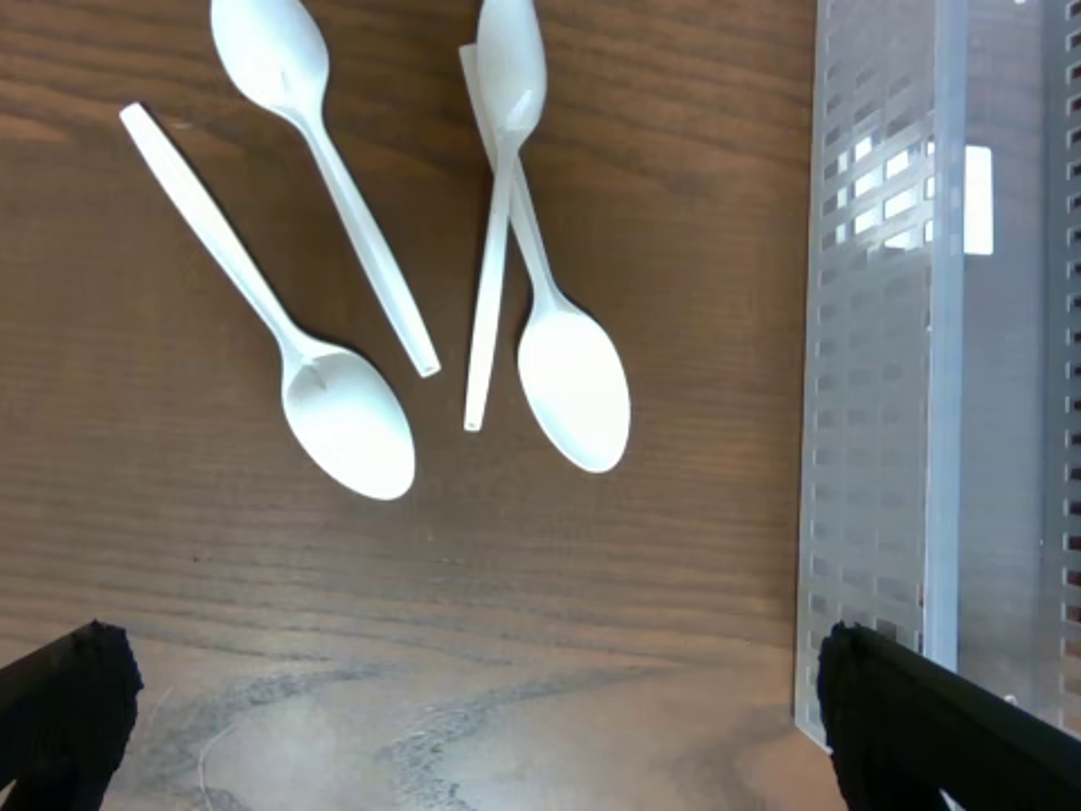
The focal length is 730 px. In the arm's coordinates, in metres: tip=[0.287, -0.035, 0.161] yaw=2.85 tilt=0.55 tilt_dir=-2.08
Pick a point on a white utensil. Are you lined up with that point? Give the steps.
White utensil: at (341, 404)
Where the gripper would land: (404, 539)
Gap right in the image ≈ -0.024 m
Gap up in the image ≈ 0.048 m
Image right, in the arm's axes = (cos(yaw), sin(yaw)) = (cos(2.85), sin(2.85)) = (-0.958, 0.287)
Image up, in the arm's axes = (-sin(yaw), cos(yaw)) = (-0.287, -0.958)
Move = gap right × image right + gap up × image up = -0.024 × (-0.958, 0.287) + 0.048 × (-0.287, -0.958) = (0.009, -0.053) m
New position = tip + move = (0.287, -0.035) + (0.009, -0.053) = (0.296, -0.088) m
Length of the move = √(0.009² + (-0.053)²) = 0.054 m
Lined up (within 0.02 m)? 0.054 ≥ 0.02, so no
